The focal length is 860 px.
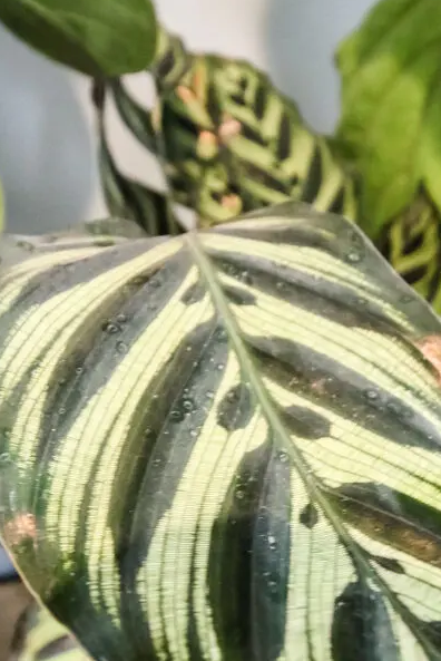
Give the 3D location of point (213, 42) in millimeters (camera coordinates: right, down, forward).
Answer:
(-5, -210, 650)

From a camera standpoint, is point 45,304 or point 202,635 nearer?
point 202,635

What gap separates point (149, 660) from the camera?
0.23m

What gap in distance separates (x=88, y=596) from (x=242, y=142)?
27 cm

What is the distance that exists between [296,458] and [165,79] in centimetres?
26

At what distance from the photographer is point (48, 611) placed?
9.3 inches

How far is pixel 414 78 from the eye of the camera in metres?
0.51

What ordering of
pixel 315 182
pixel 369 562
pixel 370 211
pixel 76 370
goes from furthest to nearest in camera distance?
pixel 370 211
pixel 315 182
pixel 76 370
pixel 369 562

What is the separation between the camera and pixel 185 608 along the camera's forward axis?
23cm

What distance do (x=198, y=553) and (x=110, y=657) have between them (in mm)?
36

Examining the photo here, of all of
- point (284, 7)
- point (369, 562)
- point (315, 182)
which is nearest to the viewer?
point (369, 562)

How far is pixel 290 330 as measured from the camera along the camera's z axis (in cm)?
29

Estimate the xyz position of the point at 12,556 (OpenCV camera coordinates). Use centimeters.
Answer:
(-6, 6, 24)

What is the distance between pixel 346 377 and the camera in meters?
0.27

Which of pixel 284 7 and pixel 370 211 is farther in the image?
pixel 284 7

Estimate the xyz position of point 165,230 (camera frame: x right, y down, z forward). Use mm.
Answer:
(-32, -58, 509)

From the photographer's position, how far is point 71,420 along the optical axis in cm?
26

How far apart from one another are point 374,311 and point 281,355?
0.04 metres

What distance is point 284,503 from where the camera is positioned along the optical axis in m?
0.24

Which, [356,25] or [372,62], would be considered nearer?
[372,62]

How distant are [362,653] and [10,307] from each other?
0.16 m

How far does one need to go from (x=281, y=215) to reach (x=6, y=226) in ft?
1.25

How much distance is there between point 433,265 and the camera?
1.44 ft
